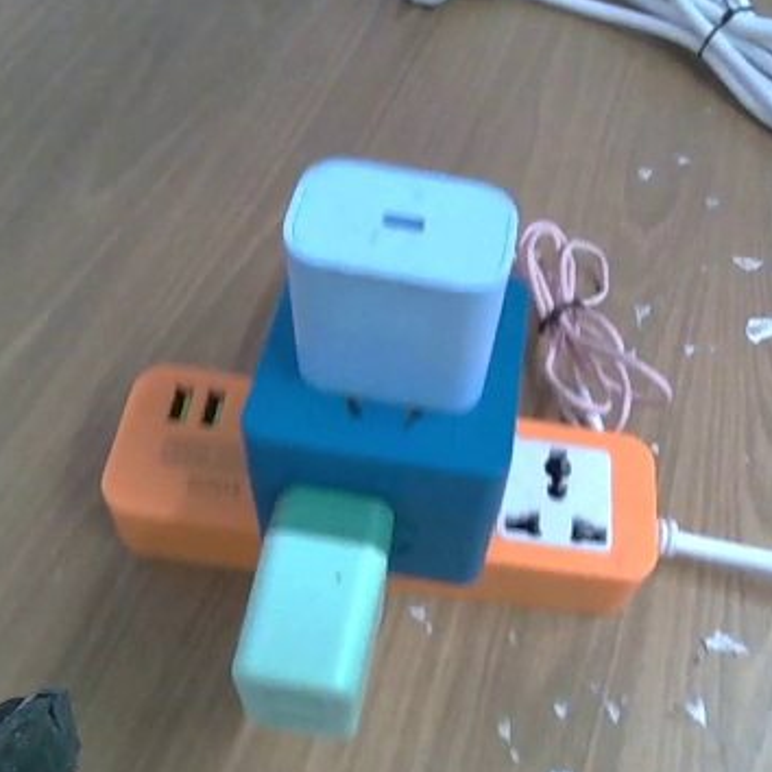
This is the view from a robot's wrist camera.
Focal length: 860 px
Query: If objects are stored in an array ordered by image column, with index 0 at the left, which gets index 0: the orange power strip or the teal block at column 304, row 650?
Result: the orange power strip
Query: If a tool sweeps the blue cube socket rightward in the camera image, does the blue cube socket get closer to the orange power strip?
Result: no
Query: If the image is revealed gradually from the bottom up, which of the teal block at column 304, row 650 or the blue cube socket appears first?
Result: the teal block
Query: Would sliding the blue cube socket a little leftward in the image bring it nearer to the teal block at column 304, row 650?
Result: yes
